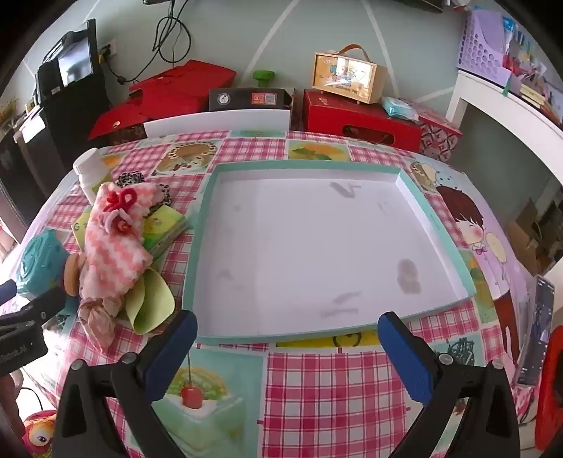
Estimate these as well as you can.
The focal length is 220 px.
<question>Estimate the real-world distance between the point at (289, 330) and the point at (194, 406). Give it in centimeters. Leave out the unit.</question>
<answer>10.9</answer>
<question>What's nearer the camera in this picture, the point at (289, 330) or the point at (342, 202)?</question>
<answer>point at (289, 330)</answer>
<question>The point at (194, 406) or the point at (390, 211): which one is farther away from the camera?</question>
<answer>point at (390, 211)</answer>
<question>70 centimeters — is the point at (231, 177) closer than that to the camera?</question>
<answer>Yes.</answer>
